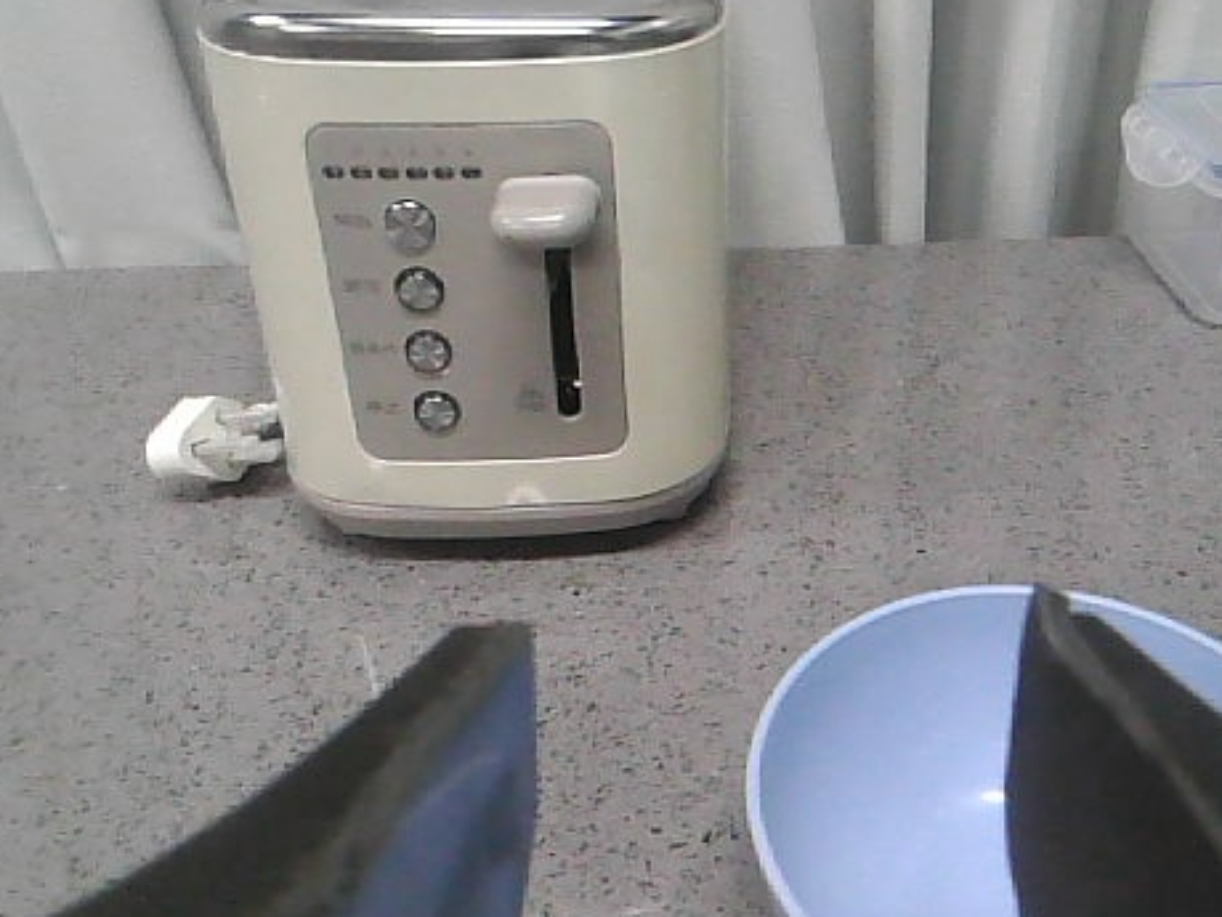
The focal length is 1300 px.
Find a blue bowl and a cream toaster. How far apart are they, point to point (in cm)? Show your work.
Blue bowl: pixel (883, 734), depth ≈ 33.4 cm
Cream toaster: pixel (463, 70), depth ≈ 34.8 cm
Offset in the image plane ≈ 20.6 cm
Depth offset = 34.8 - 33.4 = 1.4 cm
Total distance = sqrt(offset in the image plane^2 + depth offset^2) = sqrt(20.6^2 + 1.4^2) = 20.6 cm
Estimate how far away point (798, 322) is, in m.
0.592
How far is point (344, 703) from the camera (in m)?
0.383
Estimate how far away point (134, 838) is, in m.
0.340
